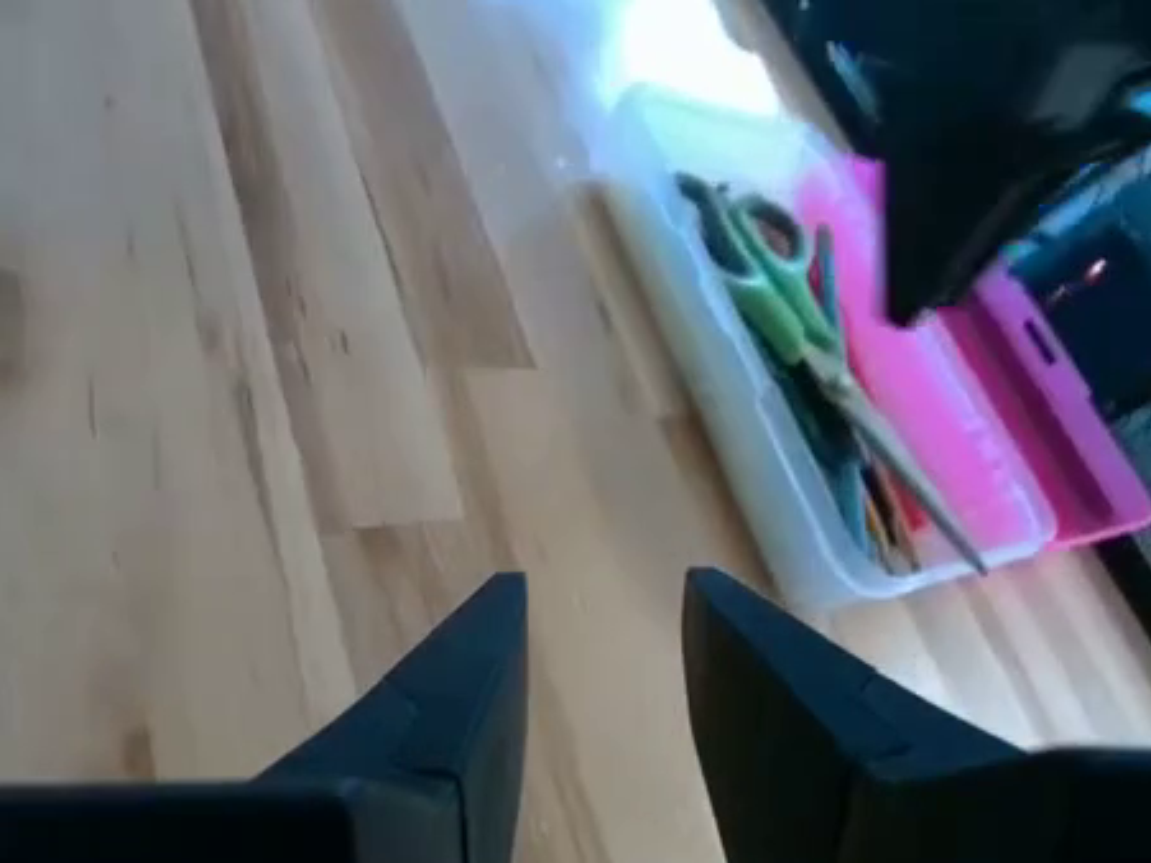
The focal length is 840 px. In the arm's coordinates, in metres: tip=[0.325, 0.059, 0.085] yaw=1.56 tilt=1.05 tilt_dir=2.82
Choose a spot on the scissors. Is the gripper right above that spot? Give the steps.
Scissors: pixel (754, 233)
Where the gripper would land: (357, 777)
Error right in the picture ≈ 0.124 m
Error up in the picture ≈ 0.216 m
Picture right, in the arm's axes = (cos(yaw), sin(yaw)) = (cos(1.56), sin(1.56)) = (0.011, 1.000)
Picture up, in the arm's axes = (-sin(yaw), cos(yaw)) = (-1.000, 0.011)
Move = error right × picture right + error up × picture up = 0.124 × (0.011, 1.000) + 0.216 × (-1.000, 0.011) = (-0.215, 0.126) m
Target = tip + move = (0.325, 0.059) + (-0.215, 0.126) = (0.110, 0.185) m
Length of the move = √((-0.215)² + 0.126²) = 0.249 m
Lined up (within 0.02 m)? 0.249 ≥ 0.02, so no
